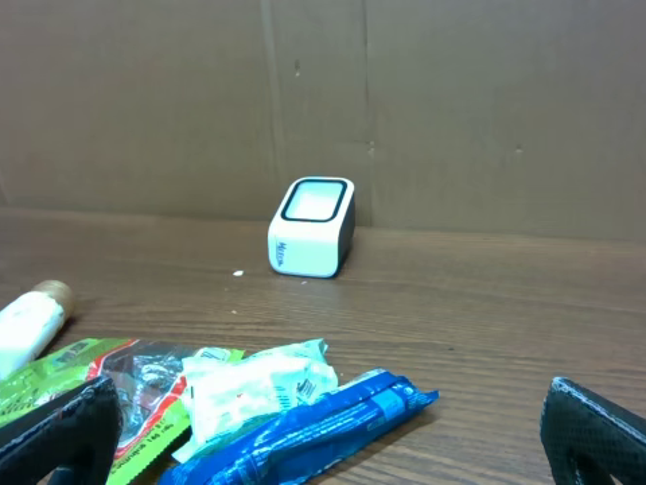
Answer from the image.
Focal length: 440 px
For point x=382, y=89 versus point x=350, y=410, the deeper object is point x=382, y=89.
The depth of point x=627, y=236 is five hundred fifty-two millimetres.
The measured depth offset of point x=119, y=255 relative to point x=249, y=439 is three hundred seventy-seven millimetres.
